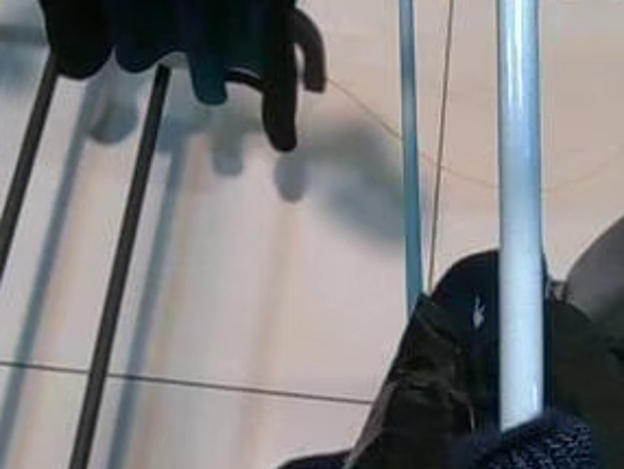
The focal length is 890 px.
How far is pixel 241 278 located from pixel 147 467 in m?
0.21

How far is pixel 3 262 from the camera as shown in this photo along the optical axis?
84.7 centimetres

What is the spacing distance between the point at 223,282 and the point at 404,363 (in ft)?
2.73

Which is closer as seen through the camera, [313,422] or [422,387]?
[422,387]

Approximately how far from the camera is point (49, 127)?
975 mm

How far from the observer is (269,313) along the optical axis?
906 millimetres

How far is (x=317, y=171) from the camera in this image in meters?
0.97

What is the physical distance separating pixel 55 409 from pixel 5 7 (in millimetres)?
466

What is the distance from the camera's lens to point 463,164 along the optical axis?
98.8 centimetres

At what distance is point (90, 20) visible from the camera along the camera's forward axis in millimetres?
738

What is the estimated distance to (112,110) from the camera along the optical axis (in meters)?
0.98

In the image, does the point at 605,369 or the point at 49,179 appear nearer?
the point at 605,369

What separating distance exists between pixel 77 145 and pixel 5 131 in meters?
0.07

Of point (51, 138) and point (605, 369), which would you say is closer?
point (605, 369)

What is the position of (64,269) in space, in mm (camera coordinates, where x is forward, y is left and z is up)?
(908, 249, -36)

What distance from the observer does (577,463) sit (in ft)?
0.20

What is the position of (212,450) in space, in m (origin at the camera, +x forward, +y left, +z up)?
(0.848, 0.095, -0.208)

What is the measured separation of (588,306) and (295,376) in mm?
390

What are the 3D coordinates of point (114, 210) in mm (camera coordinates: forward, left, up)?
(938, 205, 25)

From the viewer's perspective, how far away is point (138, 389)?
0.87 metres

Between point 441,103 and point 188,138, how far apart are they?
293 mm
